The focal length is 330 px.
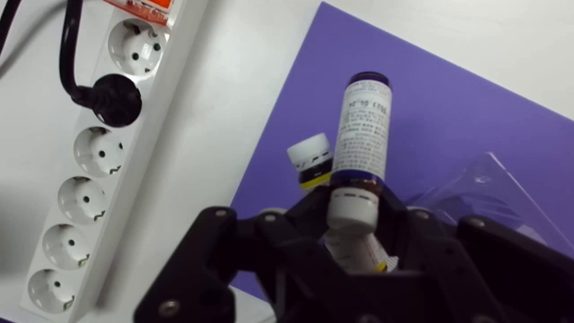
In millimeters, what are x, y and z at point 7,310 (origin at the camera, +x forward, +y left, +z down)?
(320, 273, 143)

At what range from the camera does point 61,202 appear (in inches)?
10.39

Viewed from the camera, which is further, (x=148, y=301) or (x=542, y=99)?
(x=542, y=99)

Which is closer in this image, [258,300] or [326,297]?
[326,297]

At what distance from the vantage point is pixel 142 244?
305mm

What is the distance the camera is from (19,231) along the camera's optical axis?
1.011 ft

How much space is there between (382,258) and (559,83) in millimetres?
245

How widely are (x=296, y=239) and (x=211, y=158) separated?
20.0 cm

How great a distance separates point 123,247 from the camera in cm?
30.6

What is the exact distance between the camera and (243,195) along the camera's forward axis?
0.962 ft

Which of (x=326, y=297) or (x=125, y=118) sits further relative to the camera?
(x=125, y=118)

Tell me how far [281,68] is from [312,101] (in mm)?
38

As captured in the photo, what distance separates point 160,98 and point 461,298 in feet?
0.820

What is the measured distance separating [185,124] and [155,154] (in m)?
0.039

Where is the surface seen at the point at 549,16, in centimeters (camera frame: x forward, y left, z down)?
(26.1, -20.7, -11.6)

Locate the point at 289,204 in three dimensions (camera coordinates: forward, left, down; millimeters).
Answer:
(292, -1, 37)

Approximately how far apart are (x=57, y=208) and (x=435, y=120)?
0.315 meters

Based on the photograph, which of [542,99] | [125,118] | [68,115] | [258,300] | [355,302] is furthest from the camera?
[68,115]

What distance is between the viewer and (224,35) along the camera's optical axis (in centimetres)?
27.5

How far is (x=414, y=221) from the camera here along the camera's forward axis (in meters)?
0.118

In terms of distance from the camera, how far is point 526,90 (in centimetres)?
27.0

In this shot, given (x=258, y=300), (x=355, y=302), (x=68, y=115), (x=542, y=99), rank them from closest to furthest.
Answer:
1. (x=355, y=302)
2. (x=258, y=300)
3. (x=542, y=99)
4. (x=68, y=115)

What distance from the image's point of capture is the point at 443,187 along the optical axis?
28.2 cm
